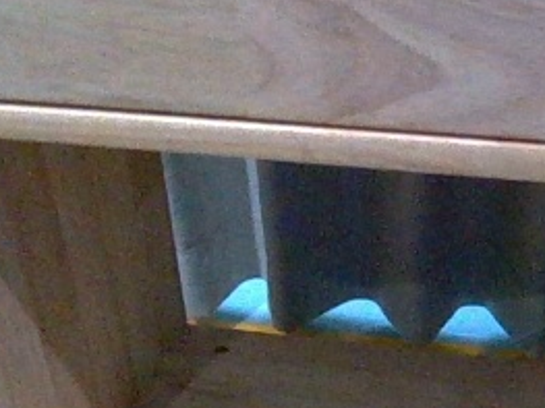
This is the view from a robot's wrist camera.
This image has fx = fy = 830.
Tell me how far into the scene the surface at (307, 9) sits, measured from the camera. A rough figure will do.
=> about 0.37 metres
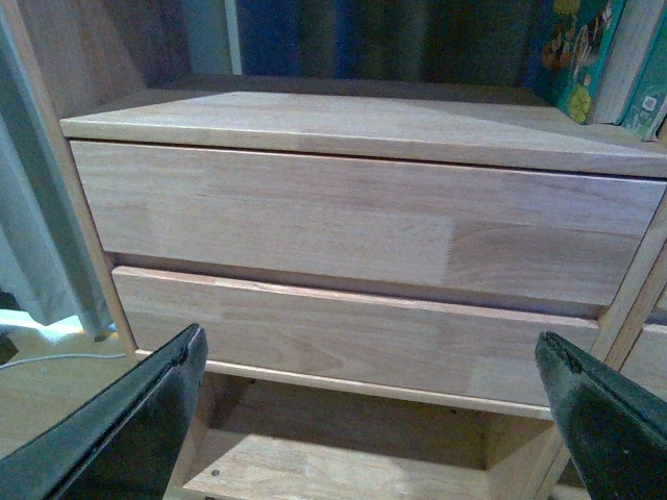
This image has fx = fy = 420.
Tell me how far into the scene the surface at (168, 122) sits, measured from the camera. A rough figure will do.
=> about 0.39 metres
